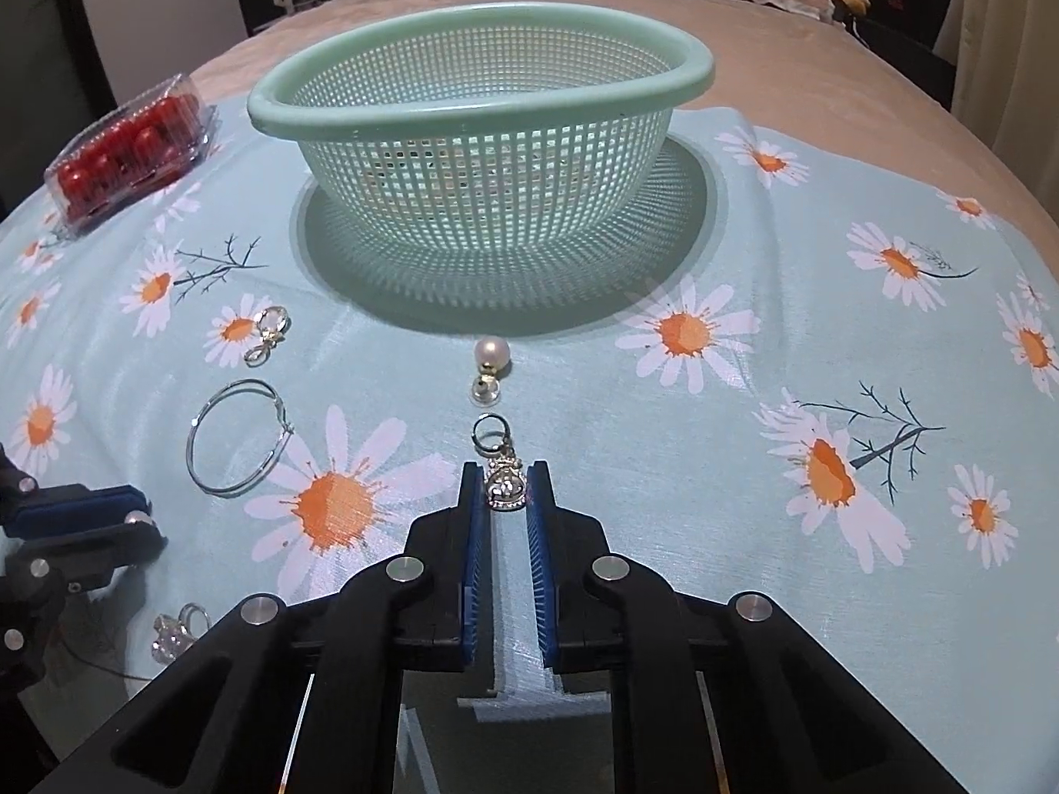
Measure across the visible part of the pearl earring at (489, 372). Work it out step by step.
True span ≈ 2.4 cm
Edge pixels: (487, 406), (493, 336)
Apparent span = √((493 − 487)² + (406 − 336)²) = 70 px
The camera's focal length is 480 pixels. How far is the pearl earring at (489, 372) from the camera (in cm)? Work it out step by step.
Depth = focal length × true span ÷ apparent span = 480 × 2.4 ÷ 70 = 16.5 cm
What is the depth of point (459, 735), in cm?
8.8
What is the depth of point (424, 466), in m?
0.136
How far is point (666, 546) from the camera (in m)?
0.114
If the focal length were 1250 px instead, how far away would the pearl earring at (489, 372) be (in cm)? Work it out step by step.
Depth = focal length × true span ÷ apparent span = 1250 × 2.4 ÷ 70 = 42.9 cm
